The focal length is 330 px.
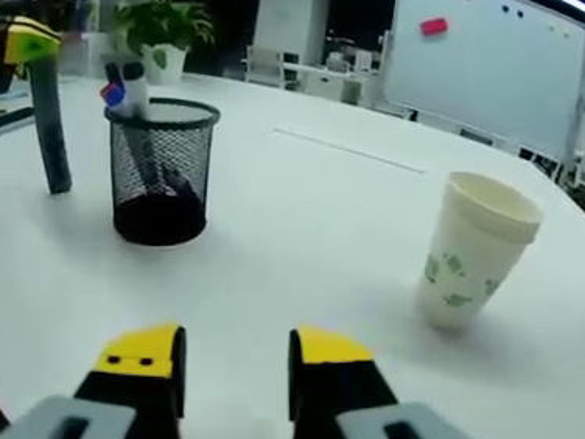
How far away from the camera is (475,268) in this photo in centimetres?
17.8

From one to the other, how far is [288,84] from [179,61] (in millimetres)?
2977

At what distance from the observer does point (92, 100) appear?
0.632 metres

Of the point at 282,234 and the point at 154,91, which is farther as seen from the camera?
the point at 154,91

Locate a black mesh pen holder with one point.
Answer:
[162,172]

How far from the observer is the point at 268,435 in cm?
12.8

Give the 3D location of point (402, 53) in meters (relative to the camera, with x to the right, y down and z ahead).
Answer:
(0.473, -0.650, 1.164)

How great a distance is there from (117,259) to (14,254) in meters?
0.083

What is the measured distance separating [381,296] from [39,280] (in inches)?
9.41

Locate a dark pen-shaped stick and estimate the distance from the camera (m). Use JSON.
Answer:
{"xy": [52, 133], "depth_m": 0.221}

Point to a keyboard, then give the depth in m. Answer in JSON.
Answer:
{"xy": [0, 120], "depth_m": 0.372}

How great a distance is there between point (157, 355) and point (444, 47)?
138.3 cm

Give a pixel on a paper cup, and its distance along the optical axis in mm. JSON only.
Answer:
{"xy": [475, 249], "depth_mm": 174}

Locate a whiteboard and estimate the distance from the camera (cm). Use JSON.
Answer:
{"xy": [483, 63], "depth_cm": 103.3}

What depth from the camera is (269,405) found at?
0.143 m

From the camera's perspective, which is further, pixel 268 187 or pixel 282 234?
pixel 268 187

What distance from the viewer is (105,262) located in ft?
0.667

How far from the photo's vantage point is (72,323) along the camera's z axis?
15.0 cm

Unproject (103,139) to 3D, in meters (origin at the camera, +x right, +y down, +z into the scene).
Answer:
(-0.279, -0.114, 0.418)

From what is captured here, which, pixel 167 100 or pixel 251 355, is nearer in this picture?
pixel 251 355

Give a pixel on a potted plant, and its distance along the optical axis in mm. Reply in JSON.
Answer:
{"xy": [161, 28], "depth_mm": 822}

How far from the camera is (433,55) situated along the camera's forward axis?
1113 mm

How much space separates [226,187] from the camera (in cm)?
34.9
